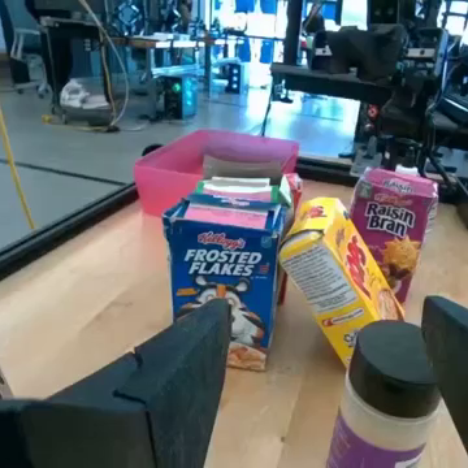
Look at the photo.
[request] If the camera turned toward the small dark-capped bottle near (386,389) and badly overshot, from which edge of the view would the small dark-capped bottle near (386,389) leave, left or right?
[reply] left
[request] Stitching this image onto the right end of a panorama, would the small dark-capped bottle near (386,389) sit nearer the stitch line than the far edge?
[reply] no
